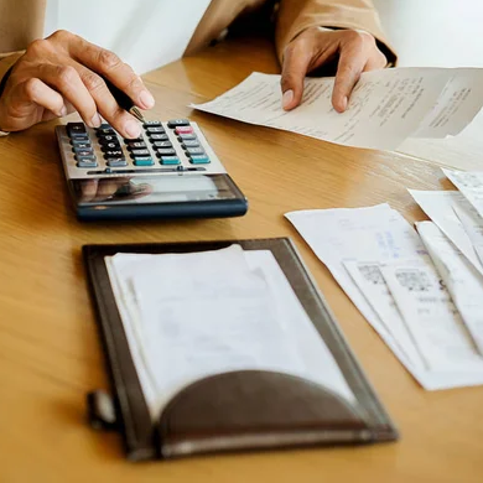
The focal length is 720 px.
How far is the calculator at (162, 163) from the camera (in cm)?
60.8
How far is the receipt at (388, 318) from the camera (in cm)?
51.5
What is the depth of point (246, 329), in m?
0.456
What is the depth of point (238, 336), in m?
0.380
